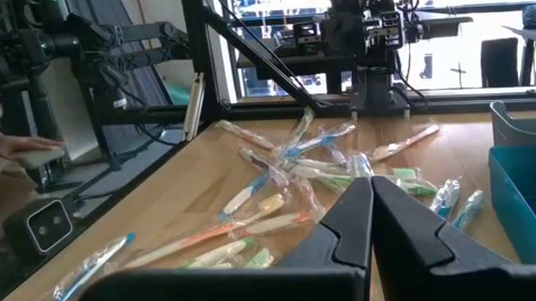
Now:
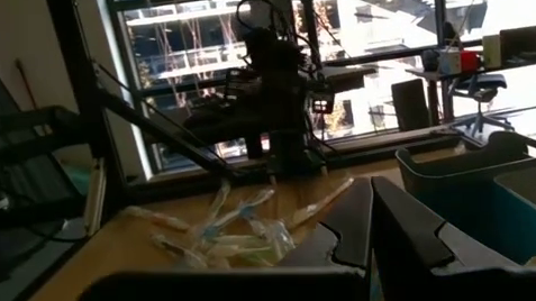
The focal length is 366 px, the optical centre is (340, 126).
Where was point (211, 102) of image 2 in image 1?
[299, 35]
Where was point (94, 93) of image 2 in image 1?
[200, 10]
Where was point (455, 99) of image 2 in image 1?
out of view
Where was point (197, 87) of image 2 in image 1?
[284, 21]
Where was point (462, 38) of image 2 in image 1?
out of view
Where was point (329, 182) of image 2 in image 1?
[411, 126]
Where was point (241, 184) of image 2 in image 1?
[323, 115]
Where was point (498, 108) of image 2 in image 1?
out of view
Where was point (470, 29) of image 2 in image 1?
out of view
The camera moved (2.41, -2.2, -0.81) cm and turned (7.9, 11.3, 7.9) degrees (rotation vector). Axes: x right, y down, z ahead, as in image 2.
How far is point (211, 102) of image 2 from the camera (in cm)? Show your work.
Match in image 1: (299, 35)
Lens distortion: small
Corrected for the turn = (299, 35) rotated by (-7.9, -11.3, -7.9) degrees = (216, 96)
Shift in y = 96 - 102 = -6 px, too small to triangulate
Depth ~ 127.0 cm
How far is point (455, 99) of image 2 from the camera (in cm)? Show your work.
Match in image 1: out of view, so can't triangulate
Depth ~ 381.1 cm
